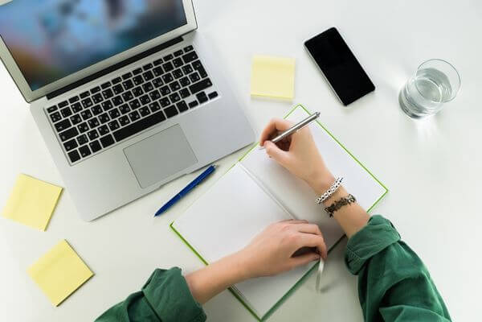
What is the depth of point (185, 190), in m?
0.797
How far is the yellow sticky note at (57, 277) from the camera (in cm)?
76.0
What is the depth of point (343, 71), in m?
0.879
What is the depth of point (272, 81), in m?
0.874
